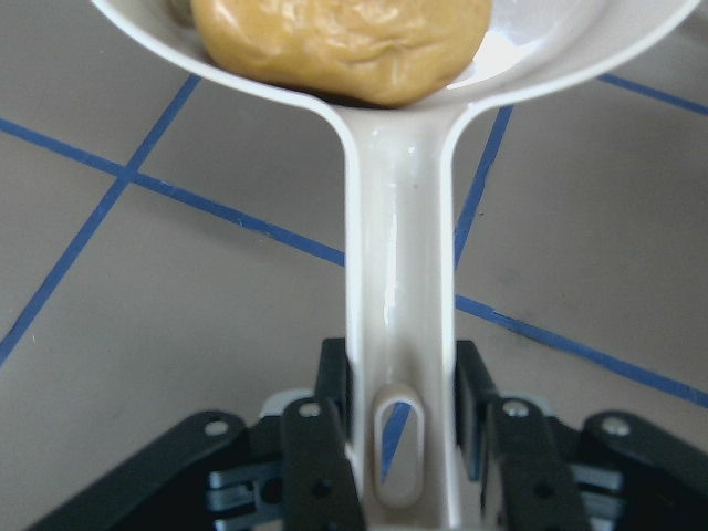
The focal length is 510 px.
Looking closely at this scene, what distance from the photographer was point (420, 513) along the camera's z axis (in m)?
0.144

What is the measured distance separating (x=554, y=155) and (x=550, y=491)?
0.403 metres

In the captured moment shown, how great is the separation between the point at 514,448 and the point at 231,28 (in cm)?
14.2

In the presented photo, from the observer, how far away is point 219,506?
0.341 feet

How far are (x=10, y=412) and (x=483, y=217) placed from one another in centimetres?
34.7

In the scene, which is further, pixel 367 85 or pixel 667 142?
pixel 667 142

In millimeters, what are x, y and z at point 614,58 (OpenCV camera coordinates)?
(76, -61, 152)

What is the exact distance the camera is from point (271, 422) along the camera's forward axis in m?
0.117

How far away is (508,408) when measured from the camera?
112mm

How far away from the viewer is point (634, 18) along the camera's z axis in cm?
16.3

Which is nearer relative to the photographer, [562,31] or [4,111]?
[562,31]

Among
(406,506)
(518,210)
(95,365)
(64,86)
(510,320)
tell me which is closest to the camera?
(406,506)

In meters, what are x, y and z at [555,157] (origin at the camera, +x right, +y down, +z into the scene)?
(0.170, -0.092, 0.440)

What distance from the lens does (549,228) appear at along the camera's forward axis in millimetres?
402

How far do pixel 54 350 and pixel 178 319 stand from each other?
7.8 cm

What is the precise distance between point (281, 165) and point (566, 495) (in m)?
0.359

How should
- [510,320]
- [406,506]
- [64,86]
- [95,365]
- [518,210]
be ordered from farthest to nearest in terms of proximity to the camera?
[64,86] > [518,210] > [510,320] > [95,365] > [406,506]

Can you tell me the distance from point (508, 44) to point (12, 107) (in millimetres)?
435

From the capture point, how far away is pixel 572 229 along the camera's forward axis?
0.403 meters

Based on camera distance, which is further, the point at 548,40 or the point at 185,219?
the point at 185,219

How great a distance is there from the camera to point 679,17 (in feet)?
0.500

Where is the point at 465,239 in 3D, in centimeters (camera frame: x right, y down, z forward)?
(8.1, -1.9, 39.1)

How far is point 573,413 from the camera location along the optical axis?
1.073ft
